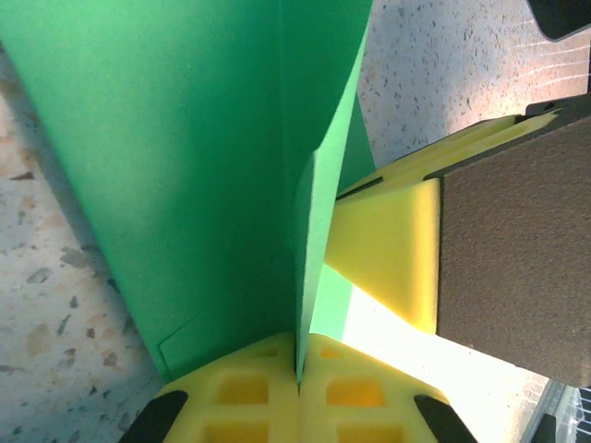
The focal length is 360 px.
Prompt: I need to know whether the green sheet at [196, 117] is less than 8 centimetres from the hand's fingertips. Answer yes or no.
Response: Yes

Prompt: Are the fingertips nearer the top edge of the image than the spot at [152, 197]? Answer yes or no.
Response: No

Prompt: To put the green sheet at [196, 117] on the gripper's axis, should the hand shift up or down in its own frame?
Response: Up

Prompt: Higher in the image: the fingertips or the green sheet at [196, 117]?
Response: The green sheet at [196, 117]

